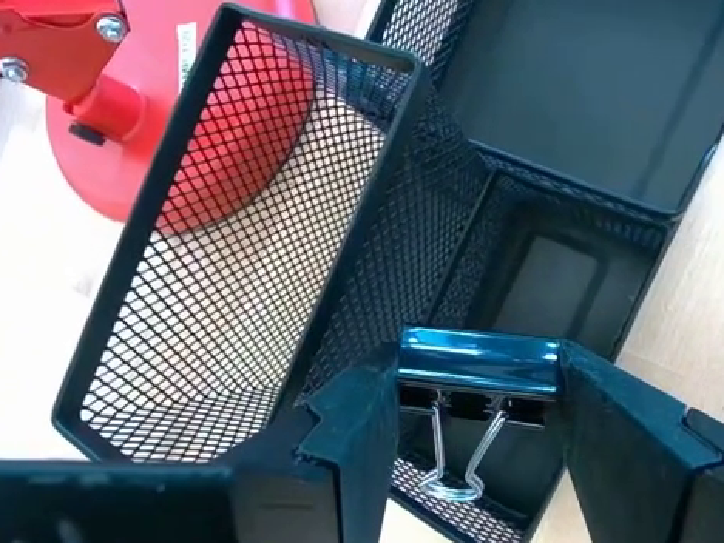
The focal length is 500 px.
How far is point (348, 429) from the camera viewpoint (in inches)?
2.73

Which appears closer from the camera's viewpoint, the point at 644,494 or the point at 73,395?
the point at 644,494

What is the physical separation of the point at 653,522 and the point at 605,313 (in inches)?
4.14

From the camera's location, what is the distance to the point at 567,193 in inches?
5.33

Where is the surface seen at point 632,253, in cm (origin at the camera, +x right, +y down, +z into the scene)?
(8.9, -0.6, 15.5)

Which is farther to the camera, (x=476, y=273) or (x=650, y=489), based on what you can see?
(x=476, y=273)

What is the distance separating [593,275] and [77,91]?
0.681ft

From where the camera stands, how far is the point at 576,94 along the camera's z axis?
16.9 centimetres

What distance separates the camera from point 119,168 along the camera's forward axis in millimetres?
234

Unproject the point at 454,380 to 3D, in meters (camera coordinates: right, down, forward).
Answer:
(0.017, 0.020, 0.092)

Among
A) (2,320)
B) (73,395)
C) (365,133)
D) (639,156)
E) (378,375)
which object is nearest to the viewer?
(378,375)

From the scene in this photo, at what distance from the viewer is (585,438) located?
0.08 metres

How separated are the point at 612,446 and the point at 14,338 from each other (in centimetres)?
31.1

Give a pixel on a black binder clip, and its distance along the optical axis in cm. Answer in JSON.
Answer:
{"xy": [477, 364], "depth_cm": 9.2}

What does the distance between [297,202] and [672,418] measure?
17.6 centimetres

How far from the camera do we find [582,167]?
16.5 cm

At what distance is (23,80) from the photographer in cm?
19.7

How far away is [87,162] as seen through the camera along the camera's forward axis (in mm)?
244
